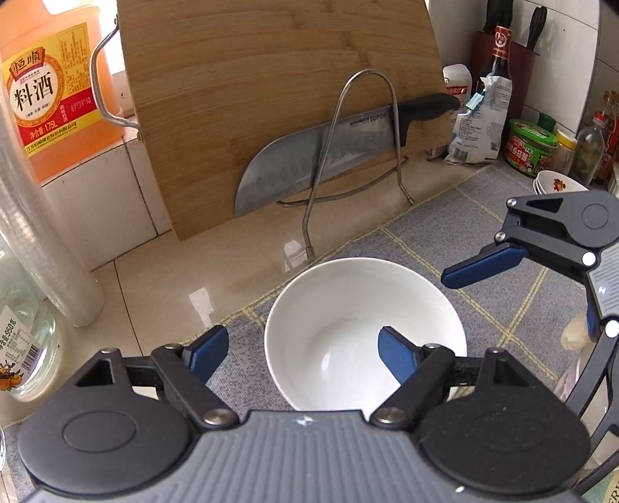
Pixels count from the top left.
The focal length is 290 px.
| distance from the surface at x=387, y=237 to the surface at x=330, y=105 | 5.2 inches |
| farther item, the surface at x=302, y=242 vs the surface at x=330, y=105 | the surface at x=302, y=242 |
| which nearer the surface at x=328, y=447 or the surface at x=467, y=240 | the surface at x=328, y=447 |
| range the surface at x=286, y=216 to the surface at x=328, y=447 | 10.3 inches |
